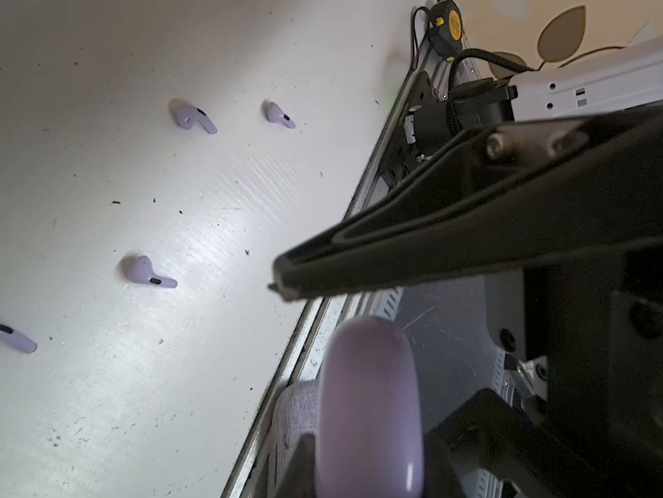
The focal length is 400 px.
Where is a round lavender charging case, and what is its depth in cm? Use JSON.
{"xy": [369, 369], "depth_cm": 7.9}
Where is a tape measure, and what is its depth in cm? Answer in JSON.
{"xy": [449, 21], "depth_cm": 61.8}
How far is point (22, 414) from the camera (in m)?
0.206
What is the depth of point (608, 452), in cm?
10.6
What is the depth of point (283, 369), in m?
0.345
